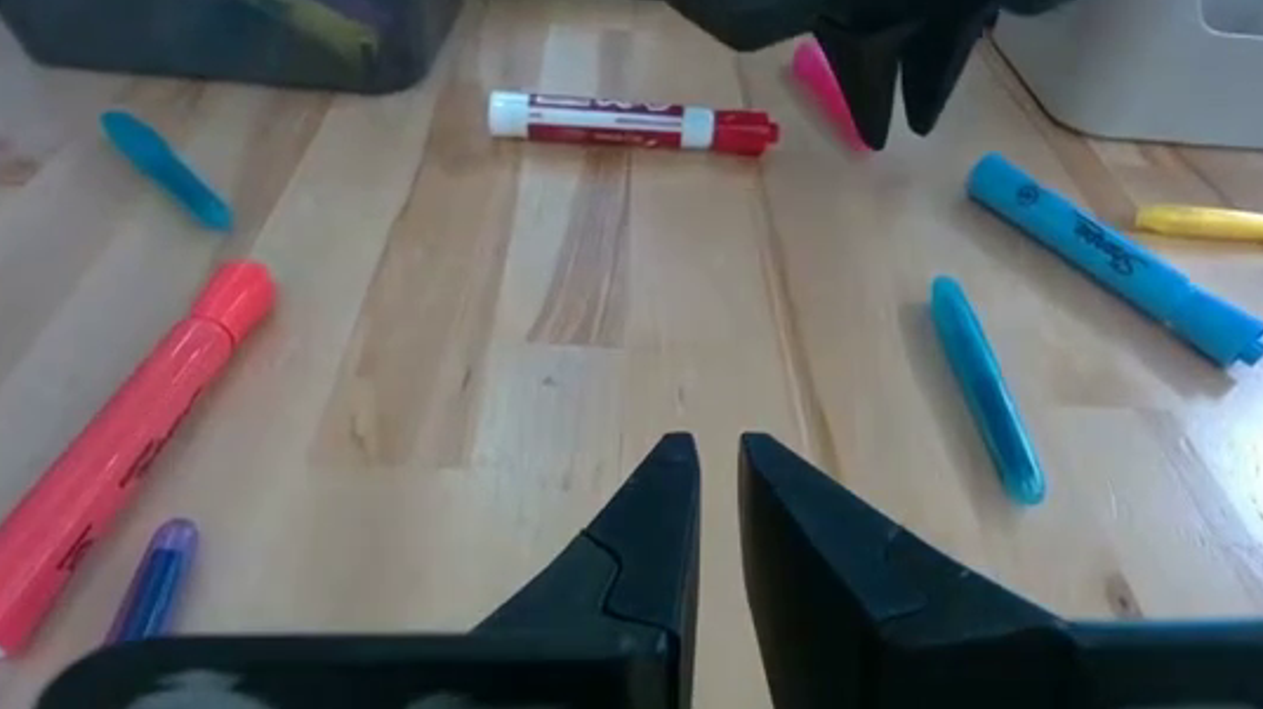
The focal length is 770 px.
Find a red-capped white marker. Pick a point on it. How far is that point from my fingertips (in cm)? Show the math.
Where the fingertips would meet: pixel (731, 472), depth ≈ 10.9 cm
Red-capped white marker: pixel (580, 121), depth ≈ 31.7 cm
Ahead = object depth - fingertip depth = 31.7 - 10.9 = 20.8 cm
Right of the fingertips ≈ -4.2 cm
Down from the fingertips ≈ -11.0 cm
Straight-line distance = √(ahead² + right² + down²) = √(20.8² + (-4.2)² + (-11.0)²) = 23.9 cm
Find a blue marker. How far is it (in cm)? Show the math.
Position in the image: (1209, 323)
Opposite edges: (971, 173), (1262, 356)
Size in the image = √((1262 - 971)² + (356 - 173)²) = 344 px
Actual size ≈ 12.0 cm
Distance = focal length × actual size / size in the image = 770 × 12.0 / 344 = 26.9 cm
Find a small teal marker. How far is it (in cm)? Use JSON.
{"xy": [135, 137], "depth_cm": 29.0}
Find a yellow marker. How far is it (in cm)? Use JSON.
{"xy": [1176, 220], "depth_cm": 31.2}
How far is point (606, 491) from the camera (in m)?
0.21
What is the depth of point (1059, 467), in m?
0.23
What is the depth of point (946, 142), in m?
0.36
